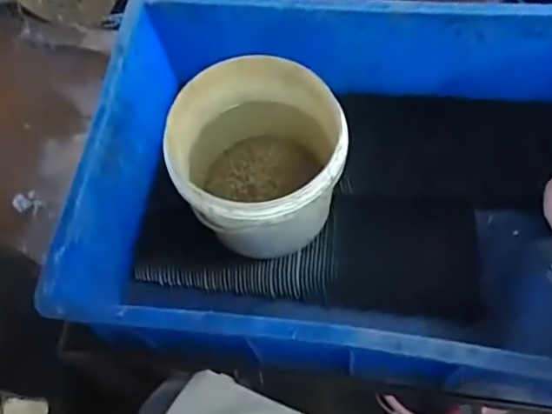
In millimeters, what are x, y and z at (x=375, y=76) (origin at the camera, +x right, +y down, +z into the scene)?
(114, -149, 668)

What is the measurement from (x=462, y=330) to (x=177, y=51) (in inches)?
17.06

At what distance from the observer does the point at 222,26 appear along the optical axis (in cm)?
62.8

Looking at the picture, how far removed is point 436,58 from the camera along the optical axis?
0.62 m

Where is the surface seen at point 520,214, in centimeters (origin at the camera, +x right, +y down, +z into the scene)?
(26.0, 0.8, 62.1)

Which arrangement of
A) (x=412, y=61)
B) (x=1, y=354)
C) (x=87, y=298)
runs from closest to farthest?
(x=87, y=298), (x=412, y=61), (x=1, y=354)

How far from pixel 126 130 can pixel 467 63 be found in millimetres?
367

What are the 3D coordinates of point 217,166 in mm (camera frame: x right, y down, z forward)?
(-63, -44, 628)

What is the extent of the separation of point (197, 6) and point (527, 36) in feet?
1.09

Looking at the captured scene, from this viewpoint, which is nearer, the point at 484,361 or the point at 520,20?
the point at 484,361

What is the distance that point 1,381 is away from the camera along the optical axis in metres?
0.91

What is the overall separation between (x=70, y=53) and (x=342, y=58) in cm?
115.2

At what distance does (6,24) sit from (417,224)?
149.6 centimetres

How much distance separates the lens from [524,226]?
0.62 metres

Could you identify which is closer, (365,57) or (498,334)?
(498,334)

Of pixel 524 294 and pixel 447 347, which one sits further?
pixel 524 294

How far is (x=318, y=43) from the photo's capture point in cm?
62.1

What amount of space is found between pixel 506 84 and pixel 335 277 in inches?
11.54

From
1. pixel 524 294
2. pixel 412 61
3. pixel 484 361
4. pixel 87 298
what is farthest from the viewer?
pixel 412 61

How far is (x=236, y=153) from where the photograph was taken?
640 mm

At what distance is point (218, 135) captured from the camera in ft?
1.94

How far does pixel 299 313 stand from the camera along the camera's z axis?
0.60m

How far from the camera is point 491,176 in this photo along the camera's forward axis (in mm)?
624
